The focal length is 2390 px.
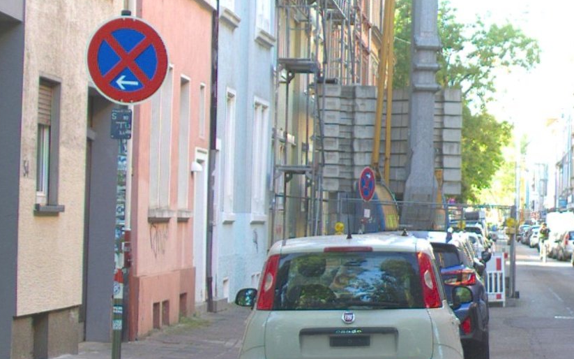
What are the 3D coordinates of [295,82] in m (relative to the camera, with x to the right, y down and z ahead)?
(0.17, -1.84, 45.66)

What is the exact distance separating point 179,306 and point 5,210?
8454 millimetres

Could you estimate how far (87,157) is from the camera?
25316 mm

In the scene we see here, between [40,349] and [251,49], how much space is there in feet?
58.1

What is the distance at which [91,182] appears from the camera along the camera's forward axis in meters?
25.7

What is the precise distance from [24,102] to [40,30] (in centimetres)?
70

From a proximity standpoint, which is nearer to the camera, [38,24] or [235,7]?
[38,24]

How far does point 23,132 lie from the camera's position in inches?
902

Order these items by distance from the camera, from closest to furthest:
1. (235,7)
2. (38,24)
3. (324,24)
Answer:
1. (38,24)
2. (235,7)
3. (324,24)

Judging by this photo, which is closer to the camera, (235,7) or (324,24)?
(235,7)

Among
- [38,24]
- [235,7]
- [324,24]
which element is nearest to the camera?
[38,24]

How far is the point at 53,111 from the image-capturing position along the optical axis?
23484 mm

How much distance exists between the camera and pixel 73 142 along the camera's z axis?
24935 millimetres

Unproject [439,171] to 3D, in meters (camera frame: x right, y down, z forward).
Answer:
(3.15, -0.16, 49.22)

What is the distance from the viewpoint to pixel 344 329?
16.7 meters

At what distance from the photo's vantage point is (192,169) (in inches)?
1276

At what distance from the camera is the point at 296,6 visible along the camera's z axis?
45746 millimetres

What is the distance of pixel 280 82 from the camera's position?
144 feet

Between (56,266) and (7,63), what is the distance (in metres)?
2.13

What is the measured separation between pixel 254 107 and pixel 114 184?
12600 mm

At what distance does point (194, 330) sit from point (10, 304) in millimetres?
7806

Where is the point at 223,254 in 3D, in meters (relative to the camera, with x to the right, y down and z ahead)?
(-0.99, 1.17, 37.46)
